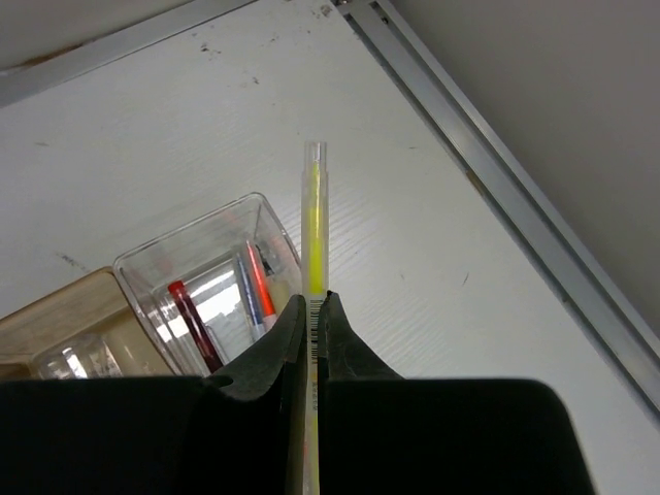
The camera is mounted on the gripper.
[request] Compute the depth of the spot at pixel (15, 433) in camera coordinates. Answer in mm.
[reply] around 31 mm
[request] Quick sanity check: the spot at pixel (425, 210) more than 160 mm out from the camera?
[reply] yes
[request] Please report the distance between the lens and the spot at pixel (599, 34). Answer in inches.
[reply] around 9.5 in
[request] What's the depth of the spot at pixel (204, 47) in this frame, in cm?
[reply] around 30.4 cm
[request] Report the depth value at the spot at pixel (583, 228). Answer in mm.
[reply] around 326 mm
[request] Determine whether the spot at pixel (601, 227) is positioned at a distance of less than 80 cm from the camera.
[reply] yes
